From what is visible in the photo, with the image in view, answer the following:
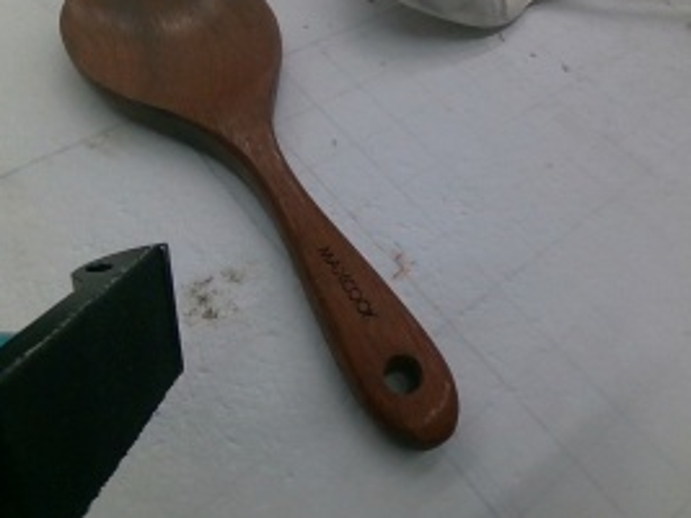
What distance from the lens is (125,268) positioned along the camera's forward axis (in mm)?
86

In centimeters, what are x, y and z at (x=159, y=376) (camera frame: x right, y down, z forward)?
(-2.9, 1.9, 9.3)

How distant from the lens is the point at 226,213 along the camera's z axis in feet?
0.593

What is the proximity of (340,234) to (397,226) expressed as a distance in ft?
0.079

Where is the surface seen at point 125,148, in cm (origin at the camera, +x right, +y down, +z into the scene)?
(-7.4, -3.7, 19.5)

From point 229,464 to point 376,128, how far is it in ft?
0.400

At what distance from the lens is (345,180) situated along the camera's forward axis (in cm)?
18.9

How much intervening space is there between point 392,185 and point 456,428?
0.082 meters

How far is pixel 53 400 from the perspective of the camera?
0.224ft

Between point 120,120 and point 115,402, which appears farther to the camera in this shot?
point 120,120

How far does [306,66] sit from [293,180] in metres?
0.070

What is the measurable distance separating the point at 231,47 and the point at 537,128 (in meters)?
0.119

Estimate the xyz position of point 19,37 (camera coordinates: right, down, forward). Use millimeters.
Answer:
(-127, -86, 225)

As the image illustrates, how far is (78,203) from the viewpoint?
0.182m

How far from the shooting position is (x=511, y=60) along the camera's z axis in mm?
225

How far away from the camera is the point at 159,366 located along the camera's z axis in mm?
93

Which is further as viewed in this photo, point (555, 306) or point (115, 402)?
point (555, 306)

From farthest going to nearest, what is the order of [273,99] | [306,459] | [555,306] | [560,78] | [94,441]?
1. [560,78]
2. [273,99]
3. [555,306]
4. [306,459]
5. [94,441]

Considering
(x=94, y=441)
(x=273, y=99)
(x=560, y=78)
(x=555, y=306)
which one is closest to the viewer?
(x=94, y=441)

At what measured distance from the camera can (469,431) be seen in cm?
14.5

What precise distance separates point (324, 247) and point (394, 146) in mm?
58

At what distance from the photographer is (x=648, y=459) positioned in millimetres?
140

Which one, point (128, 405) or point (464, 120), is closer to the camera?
point (128, 405)
